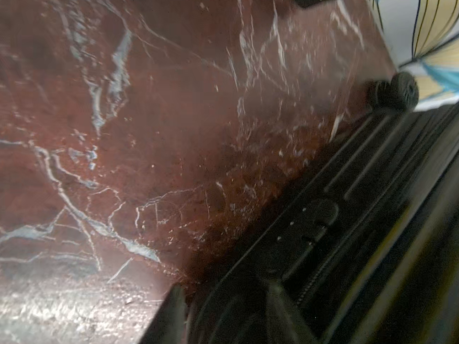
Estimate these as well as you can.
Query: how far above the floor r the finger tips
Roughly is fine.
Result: The tips are 0.11 metres up.
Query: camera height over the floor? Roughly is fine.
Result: It's 0.18 metres up.
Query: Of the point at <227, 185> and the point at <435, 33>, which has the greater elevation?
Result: The point at <435, 33> is higher.
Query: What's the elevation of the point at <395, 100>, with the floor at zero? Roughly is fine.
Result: It's 0.04 metres up.
